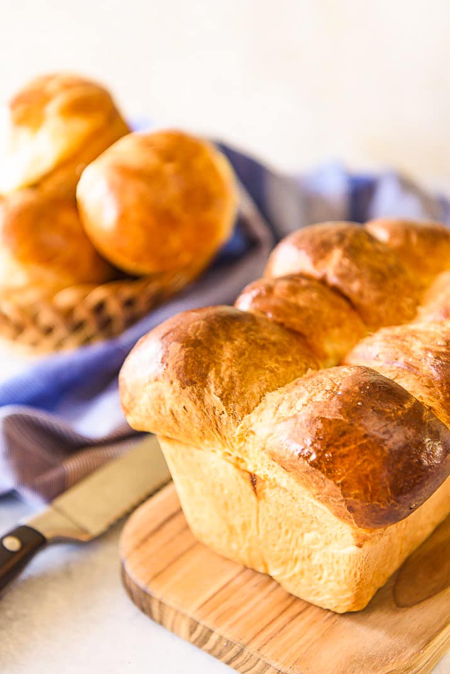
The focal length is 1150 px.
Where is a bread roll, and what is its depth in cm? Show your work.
Pixel: (157, 202)
Opposite edges: (79, 209), (236, 196)
Apparent span = √((236 − 79)² + (209 − 196)²) = 158 px
Actual span ≈ 8.0 cm
Distance = focal length × actual span / apparent span = 1150 × 8.0 / 158 = 58.2 cm
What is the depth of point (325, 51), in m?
0.730
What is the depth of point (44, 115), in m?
0.614
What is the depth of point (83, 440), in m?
0.532
